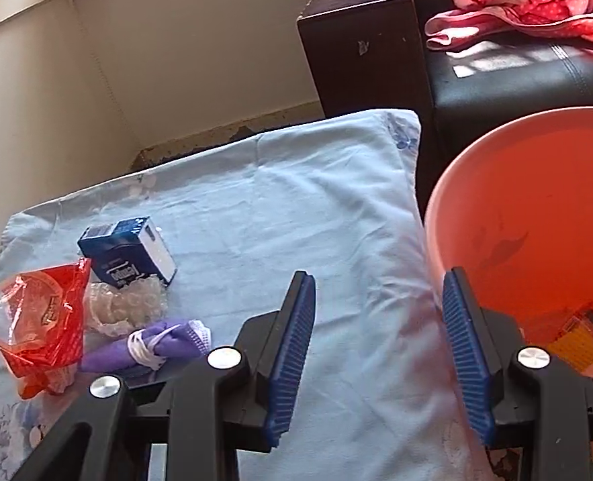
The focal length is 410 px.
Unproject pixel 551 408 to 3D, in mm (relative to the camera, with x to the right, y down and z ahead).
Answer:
(43, 32, 60)

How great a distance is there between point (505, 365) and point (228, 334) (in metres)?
0.218

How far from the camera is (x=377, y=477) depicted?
16.5cm

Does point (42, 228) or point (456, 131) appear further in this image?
point (456, 131)

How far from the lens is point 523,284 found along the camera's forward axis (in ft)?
1.112

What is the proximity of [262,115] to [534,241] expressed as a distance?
1.307 meters

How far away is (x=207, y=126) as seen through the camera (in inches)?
60.90

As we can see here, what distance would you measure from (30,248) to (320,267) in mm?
398

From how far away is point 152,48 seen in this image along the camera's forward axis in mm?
1307

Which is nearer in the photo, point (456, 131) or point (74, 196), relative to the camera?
point (74, 196)

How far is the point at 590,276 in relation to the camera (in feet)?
1.008

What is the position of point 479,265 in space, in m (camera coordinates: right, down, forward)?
(0.144, 0.023, 0.307)

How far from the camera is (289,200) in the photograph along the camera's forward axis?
351 mm

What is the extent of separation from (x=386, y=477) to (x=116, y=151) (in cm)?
157.0

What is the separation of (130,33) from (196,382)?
1.521 meters

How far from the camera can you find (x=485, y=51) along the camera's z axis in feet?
2.218

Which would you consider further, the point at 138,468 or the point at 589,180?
the point at 589,180

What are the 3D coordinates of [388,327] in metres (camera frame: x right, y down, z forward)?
(0.048, 0.048, 0.219)

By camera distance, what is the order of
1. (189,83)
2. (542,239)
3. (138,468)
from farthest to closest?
(189,83) > (542,239) > (138,468)

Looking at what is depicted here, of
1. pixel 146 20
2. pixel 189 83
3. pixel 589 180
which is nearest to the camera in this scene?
pixel 589 180

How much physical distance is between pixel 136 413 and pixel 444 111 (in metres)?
0.657

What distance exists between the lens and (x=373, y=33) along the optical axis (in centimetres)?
54.9

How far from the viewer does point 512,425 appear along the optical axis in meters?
0.064
